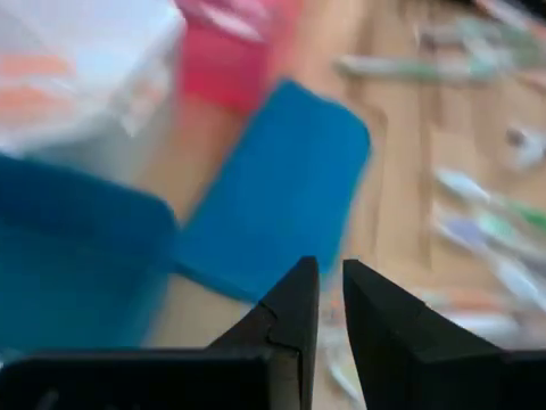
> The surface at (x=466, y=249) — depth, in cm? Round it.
approximately 26cm
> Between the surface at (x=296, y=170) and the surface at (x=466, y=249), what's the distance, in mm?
approximately 141mm
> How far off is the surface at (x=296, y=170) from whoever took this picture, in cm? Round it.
approximately 28cm
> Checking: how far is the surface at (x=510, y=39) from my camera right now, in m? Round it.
approximately 0.45m
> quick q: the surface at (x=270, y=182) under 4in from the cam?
nope
